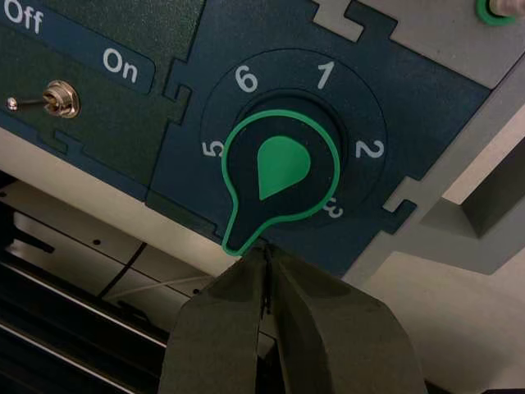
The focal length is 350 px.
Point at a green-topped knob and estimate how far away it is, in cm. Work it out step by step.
Position in the image: (280, 176)
Opposite edges: (223, 176), (340, 174)
Size in pixels = √((340 - 223)² + (176 - 174)²) = 117 px
Physical size ≈ 4.1 cm
Depth = focal length × physical size / size in pixels = 350 × 4.1 / 117 = 12.3 cm
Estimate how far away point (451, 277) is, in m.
0.242
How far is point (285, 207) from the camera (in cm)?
12.7
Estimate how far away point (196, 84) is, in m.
0.136
